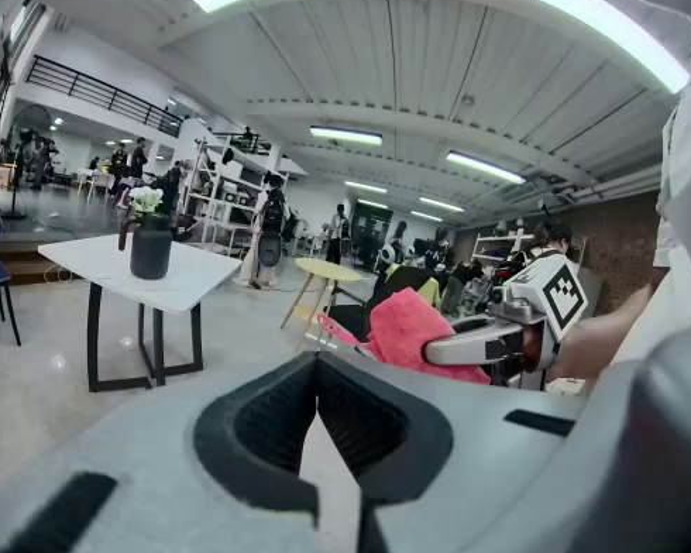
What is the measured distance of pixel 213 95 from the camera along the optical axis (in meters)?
2.22

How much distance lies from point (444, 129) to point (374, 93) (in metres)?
1.11

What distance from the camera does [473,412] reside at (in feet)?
0.18

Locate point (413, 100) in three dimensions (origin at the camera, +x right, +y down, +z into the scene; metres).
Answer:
(0.957, -2.191, 2.154)

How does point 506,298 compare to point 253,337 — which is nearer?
point 506,298

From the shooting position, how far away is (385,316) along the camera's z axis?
23.3 centimetres

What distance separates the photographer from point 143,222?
0.48 metres

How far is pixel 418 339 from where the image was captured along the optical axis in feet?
0.74

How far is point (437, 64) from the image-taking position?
1429 mm

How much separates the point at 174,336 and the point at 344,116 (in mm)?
3502

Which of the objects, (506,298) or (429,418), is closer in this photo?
(429,418)

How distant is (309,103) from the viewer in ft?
8.88

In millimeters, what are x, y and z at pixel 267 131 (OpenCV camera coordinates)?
(-1626, -3102, 3718)

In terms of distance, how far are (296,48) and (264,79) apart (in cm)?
97.2

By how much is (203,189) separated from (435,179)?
4.97 metres

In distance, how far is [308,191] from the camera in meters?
5.04

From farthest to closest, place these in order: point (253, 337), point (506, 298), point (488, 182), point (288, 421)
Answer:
1. point (488, 182)
2. point (253, 337)
3. point (506, 298)
4. point (288, 421)

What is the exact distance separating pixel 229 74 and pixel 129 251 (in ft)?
10.58

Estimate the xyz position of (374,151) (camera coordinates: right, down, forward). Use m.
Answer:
(0.690, -2.668, 4.134)

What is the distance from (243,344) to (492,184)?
17.386ft

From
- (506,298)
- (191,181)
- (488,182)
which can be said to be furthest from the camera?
(488,182)

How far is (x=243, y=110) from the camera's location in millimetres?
2882

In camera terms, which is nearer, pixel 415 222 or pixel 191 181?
pixel 191 181
